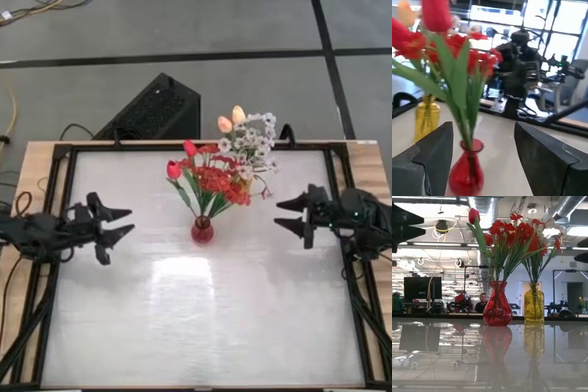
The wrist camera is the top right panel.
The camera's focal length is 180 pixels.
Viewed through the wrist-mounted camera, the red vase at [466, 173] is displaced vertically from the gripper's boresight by 17.6 cm down.
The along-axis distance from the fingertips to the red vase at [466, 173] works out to 15.2 cm.
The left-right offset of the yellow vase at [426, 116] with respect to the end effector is 11.6 cm left.
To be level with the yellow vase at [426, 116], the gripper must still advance 31.1 cm.
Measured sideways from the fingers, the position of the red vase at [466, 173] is 1.3 cm left.
